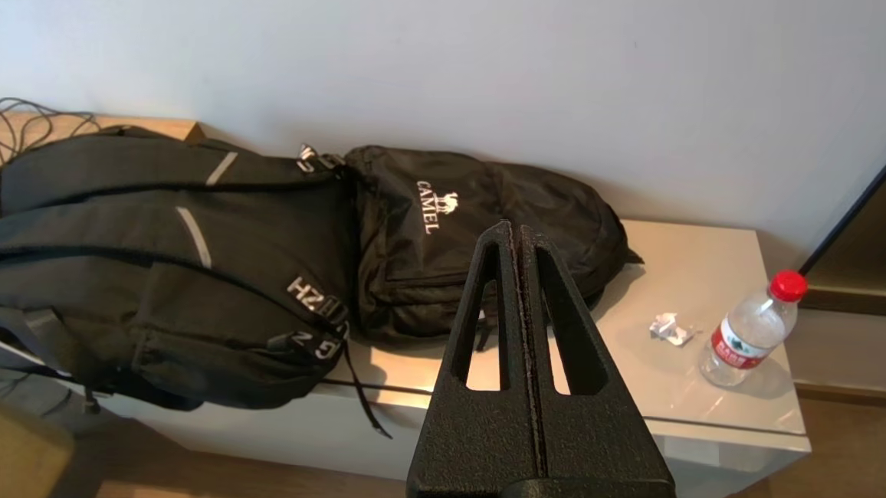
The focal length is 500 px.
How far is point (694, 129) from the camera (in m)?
0.69
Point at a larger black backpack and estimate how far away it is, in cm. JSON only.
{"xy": [172, 245], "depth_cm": 52.9}
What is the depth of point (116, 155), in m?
0.60
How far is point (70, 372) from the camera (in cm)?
48.1
